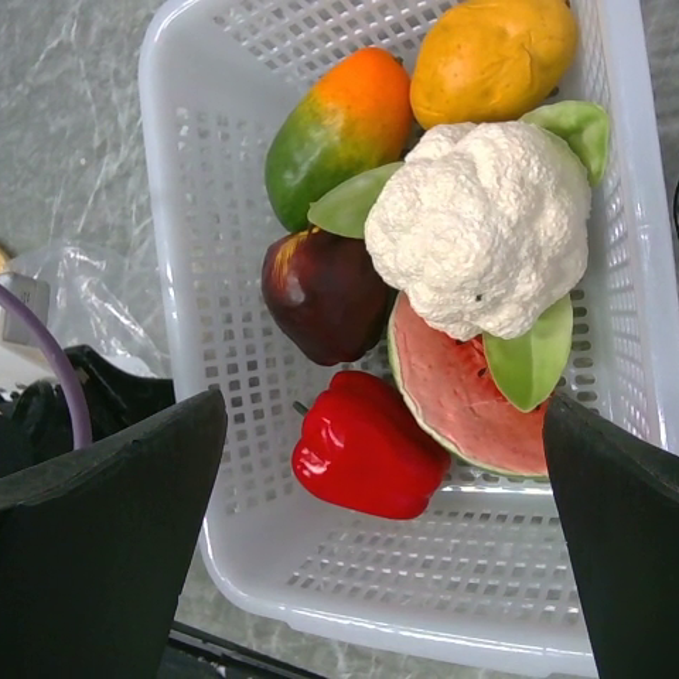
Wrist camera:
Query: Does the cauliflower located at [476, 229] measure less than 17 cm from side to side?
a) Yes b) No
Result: a
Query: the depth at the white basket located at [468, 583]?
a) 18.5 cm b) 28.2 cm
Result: b
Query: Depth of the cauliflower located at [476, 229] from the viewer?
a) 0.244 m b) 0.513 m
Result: a
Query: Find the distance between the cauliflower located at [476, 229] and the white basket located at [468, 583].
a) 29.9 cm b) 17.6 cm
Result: b
